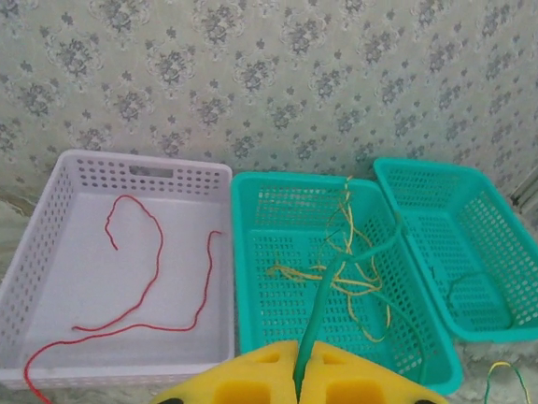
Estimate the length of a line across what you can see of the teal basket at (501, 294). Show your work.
True size ≈ 35.7 cm
Edges: (400, 159), (530, 338)
Size in pixels = sqrt((530 - 400)^2 + (338 - 159)^2) = 221 px
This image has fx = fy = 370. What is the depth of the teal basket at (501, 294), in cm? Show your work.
Depth = focal length * true size / size in pixels = 370 * 35.7 / 221 = 59.8 cm
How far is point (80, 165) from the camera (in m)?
0.561
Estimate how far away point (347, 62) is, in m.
0.548
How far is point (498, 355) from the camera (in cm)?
58.7
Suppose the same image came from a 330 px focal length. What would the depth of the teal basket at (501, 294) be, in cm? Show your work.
Depth = focal length * true size / size in pixels = 330 * 35.7 / 221 = 53.3 cm
